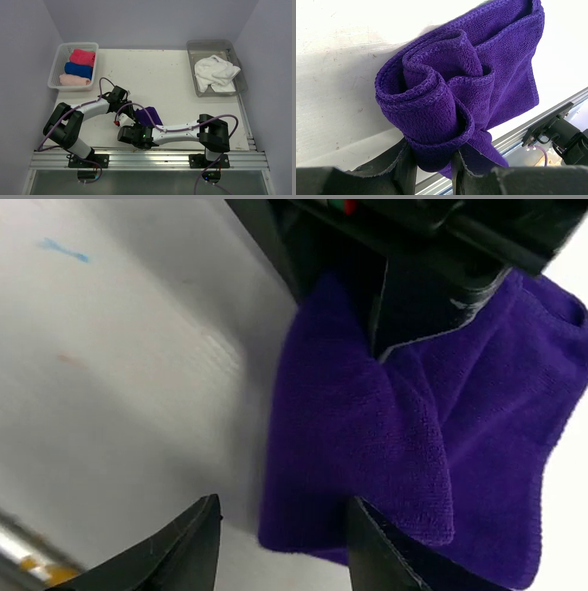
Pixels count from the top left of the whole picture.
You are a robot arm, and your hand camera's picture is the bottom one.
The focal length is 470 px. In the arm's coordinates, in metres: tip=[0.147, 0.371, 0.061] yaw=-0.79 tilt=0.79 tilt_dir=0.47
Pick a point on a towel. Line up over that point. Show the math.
Towel: at (419, 434)
Going straight down, the gripper lands at: (269, 498)
Offset right in the picture ≈ 0.051 m
Offset up in the picture ≈ 0.021 m
Picture right, in the arm's axes = (cos(yaw), sin(yaw)) = (cos(-0.79), sin(-0.79)) = (0.704, -0.710)
Picture up, in the arm's axes = (-sin(yaw), cos(yaw)) = (0.710, 0.704)
Move = offset right × picture right + offset up × picture up = 0.051 × (0.704, -0.710) + 0.021 × (0.710, 0.704) = (0.051, -0.021) m
New position = tip + move = (0.147, 0.371) + (0.051, -0.021) = (0.198, 0.350) m
Length of the move = √(0.051² + (-0.021)²) = 0.055 m
Lined up before the move (within 0.02 m)? 0.055 ≥ 0.02, so no
